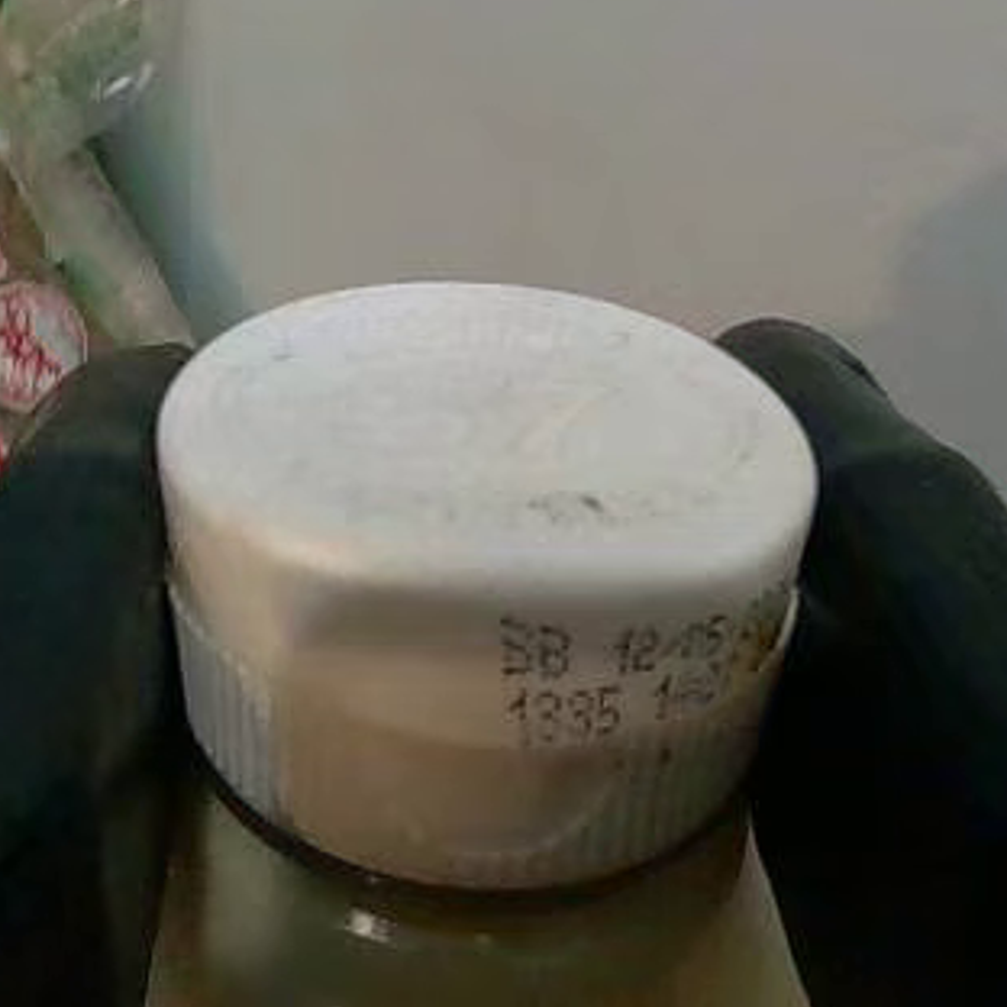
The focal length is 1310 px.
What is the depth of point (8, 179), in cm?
20.8
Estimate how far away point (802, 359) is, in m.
0.09
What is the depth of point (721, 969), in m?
0.07
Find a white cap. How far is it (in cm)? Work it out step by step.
Position in the image: (485, 527)
Opposite edges: (175, 585), (792, 585)
Size in the image = 792 - 175 = 617 px
Actual size: about 3.1 cm
Distance from the camera = focal length * actual size / size in the image = 1310 * 3.1 / 617 = 6.6 cm
